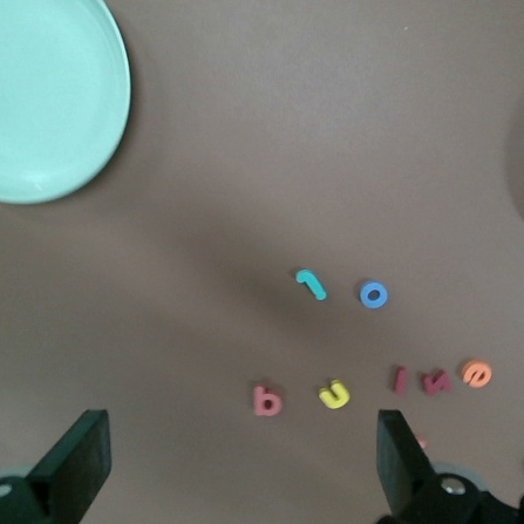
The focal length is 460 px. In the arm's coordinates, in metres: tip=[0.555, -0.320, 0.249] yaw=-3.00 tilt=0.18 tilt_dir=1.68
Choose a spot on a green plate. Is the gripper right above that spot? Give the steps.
Green plate: pixel (13, 83)
Spot straight below the gripper: (263, 240)
Error right in the image ≈ -0.206 m
Error up in the image ≈ 0.140 m
Image right, in the arm's axes = (cos(yaw), sin(yaw)) = (cos(-3.00), sin(-3.00)) = (-0.990, -0.141)
Image up, in the arm's axes = (-sin(yaw), cos(yaw)) = (0.141, -0.990)
Move = error right × image right + error up × image up = -0.206 × (-0.990, -0.141) + 0.140 × (0.141, -0.990) = (0.224, -0.110) m
Target = tip + move = (0.555, -0.320) + (0.224, -0.110) = (0.779, -0.430) m
Distance to move = √(0.224² + (-0.110)²) = 0.250 m
Lined up (within 0.02 m)? 0.250 ≥ 0.02, so no
